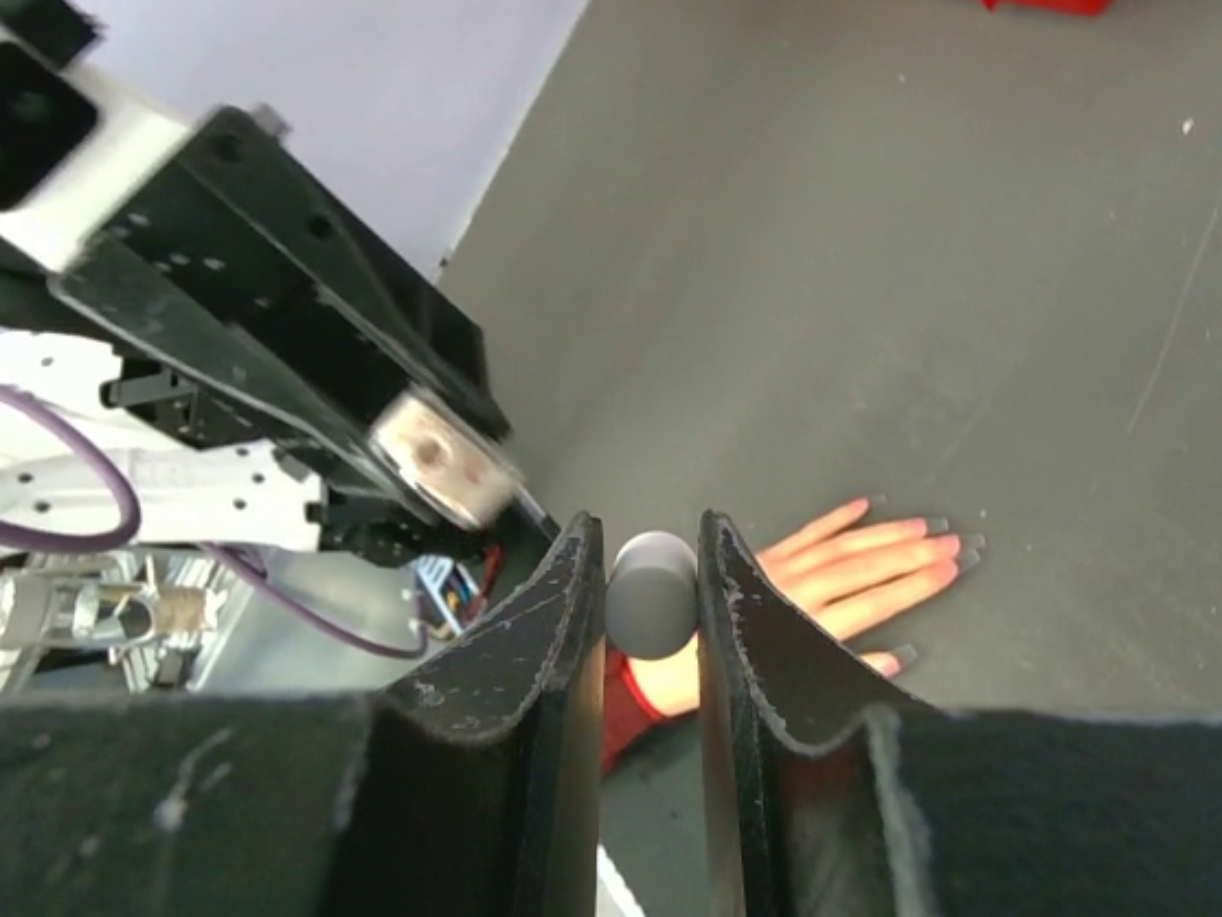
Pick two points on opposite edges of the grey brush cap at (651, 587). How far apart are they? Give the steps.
Actual span: about 2.1 cm
Edge pixels: (651, 531), (651, 659)
Apparent span = 659 - 531 = 128 px
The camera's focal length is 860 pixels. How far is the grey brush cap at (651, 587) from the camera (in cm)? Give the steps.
Depth = focal length * actual span / apparent span = 860 * 2.1 / 128 = 14.1 cm
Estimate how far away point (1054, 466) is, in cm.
41.7
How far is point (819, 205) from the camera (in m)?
0.54
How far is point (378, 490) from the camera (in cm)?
25.2
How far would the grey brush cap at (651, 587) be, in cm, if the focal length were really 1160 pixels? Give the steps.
Depth = focal length * actual span / apparent span = 1160 * 2.1 / 128 = 19.0 cm
